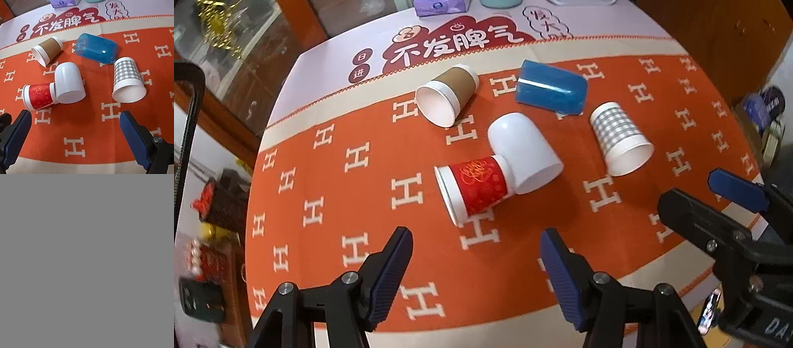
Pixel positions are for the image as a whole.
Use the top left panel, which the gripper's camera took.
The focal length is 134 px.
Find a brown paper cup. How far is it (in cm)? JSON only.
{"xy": [47, 51], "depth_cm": 38.8}
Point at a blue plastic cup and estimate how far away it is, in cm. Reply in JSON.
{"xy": [96, 47], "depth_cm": 34.0}
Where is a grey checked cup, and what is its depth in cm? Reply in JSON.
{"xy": [128, 79], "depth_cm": 24.9}
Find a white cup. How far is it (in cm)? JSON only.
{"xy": [68, 82], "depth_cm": 30.2}
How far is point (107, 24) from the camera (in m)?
0.45
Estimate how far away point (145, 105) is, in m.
0.27
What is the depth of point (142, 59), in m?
0.34
